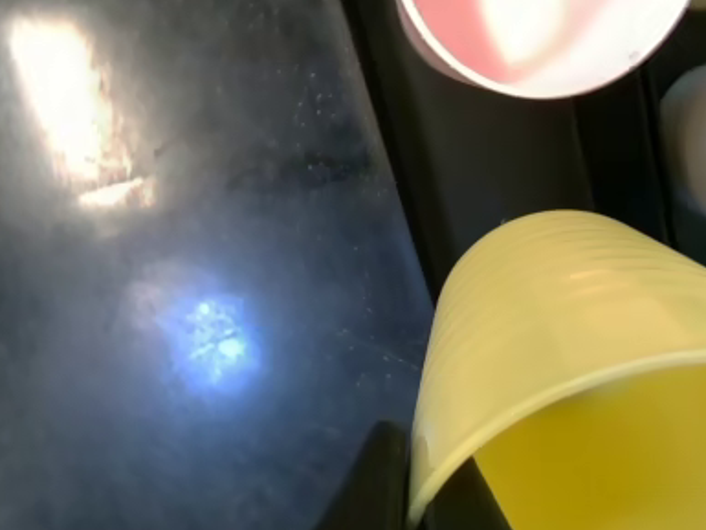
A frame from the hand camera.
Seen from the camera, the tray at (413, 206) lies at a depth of 23.7 centimetres.
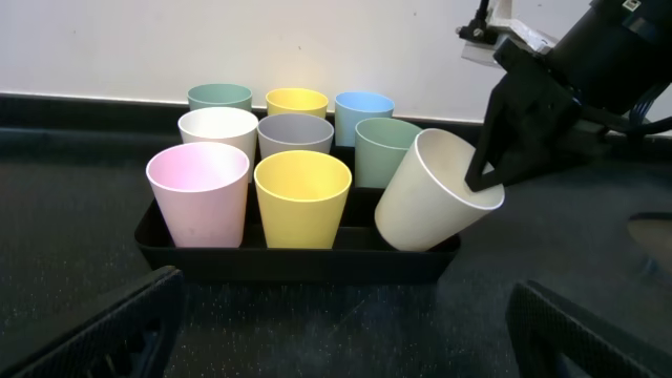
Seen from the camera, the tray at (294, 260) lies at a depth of 26.6 centimetres.
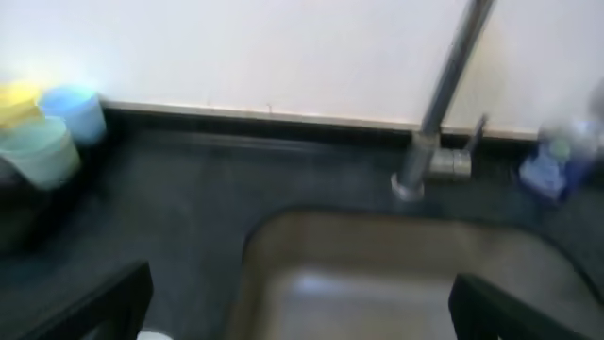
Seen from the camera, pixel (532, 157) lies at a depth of 47.5 centimetres.
